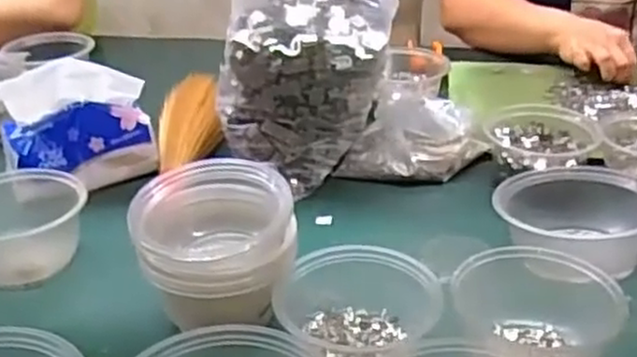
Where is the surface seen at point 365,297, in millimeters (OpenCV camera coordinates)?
(36, 91, 576)

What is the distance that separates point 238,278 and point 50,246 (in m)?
0.199

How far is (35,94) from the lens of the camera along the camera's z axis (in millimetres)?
699

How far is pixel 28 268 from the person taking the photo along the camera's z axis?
62.0cm

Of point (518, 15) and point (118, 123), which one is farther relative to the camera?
point (518, 15)

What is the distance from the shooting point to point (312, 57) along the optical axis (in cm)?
69.2

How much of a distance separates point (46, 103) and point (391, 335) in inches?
15.85

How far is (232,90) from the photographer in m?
0.726

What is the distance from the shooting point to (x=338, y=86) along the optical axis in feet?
2.361

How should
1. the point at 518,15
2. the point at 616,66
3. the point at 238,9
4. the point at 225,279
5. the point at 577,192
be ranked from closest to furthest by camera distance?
the point at 225,279, the point at 577,192, the point at 238,9, the point at 616,66, the point at 518,15

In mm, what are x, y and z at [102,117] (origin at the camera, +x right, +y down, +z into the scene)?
(-217, -62, 752)

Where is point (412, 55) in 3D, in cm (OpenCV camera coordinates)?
(12.4, -16.1, 97.3)

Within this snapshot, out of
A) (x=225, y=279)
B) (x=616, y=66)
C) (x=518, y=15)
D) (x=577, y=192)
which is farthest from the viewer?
(x=518, y=15)

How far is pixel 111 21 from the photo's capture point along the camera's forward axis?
1.995m

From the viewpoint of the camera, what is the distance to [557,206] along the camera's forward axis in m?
0.657

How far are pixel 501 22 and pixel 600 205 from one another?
0.465 metres

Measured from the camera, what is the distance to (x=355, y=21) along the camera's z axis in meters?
0.729

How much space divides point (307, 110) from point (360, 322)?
0.243 meters

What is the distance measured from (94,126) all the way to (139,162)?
0.057 metres

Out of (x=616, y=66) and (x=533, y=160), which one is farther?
(x=616, y=66)

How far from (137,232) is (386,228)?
0.255 m

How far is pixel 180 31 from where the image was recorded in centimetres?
199.0

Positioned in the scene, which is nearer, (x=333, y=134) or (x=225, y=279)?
(x=225, y=279)
